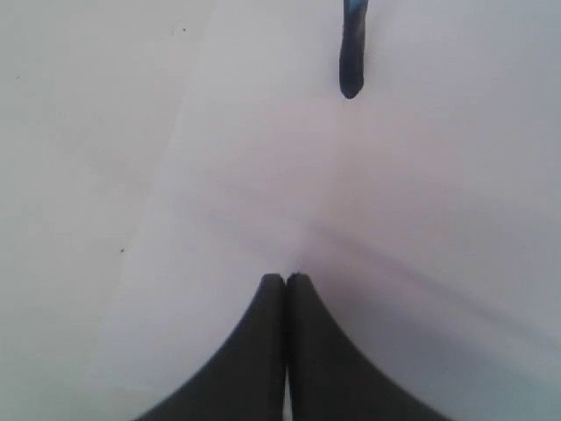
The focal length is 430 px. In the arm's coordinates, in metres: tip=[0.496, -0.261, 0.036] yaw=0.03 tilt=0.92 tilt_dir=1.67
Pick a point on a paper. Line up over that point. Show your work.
Paper: at (394, 219)
Spot straight below the gripper: (288, 319)
Gap right in the image: about 0.036 m
Gap up in the image: about 0.032 m
Image right, in the arm's axes = (cos(yaw), sin(yaw)) = (cos(0.03), sin(0.03)) = (1.000, 0.030)
Image up, in the arm's axes = (-sin(yaw), cos(yaw)) = (-0.030, 1.000)
Move = gap right * image right + gap up * image up = 0.036 * (1.000, 0.030) + 0.032 * (-0.030, 1.000) = (0.035, 0.033) m
New position = tip + move = (0.496, -0.261) + (0.035, 0.033) = (0.531, -0.228) m
Distance to move = sqrt(0.035^2 + 0.033^2) = 0.048 m
Lined up already (within 0.02 m)? 0.048 >= 0.02, so no
